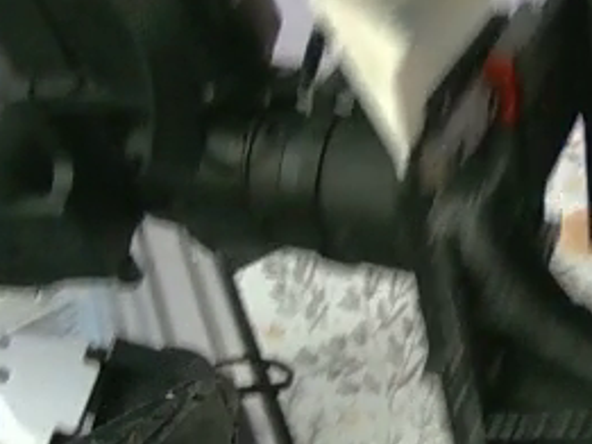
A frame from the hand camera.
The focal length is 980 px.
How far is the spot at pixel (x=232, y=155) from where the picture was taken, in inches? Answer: approximately 11 inches
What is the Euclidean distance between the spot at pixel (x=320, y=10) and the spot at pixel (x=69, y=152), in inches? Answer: approximately 4 inches
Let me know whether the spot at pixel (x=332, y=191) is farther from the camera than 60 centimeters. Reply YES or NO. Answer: NO
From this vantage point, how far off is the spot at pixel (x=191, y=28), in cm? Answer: approximately 26 centimeters
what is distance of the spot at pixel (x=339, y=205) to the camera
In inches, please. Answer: approximately 11 inches
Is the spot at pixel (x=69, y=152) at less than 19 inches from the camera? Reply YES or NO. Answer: YES
